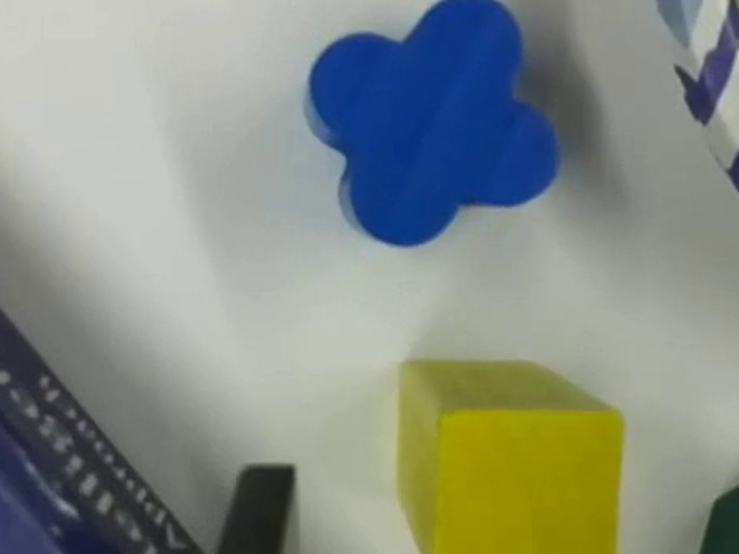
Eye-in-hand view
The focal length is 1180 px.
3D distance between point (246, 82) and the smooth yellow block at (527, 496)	10.1 centimetres
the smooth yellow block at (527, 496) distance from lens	19.2 centimetres
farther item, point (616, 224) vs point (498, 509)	point (616, 224)
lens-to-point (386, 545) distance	24.8 centimetres
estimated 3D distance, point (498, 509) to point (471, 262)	6.7 centimetres
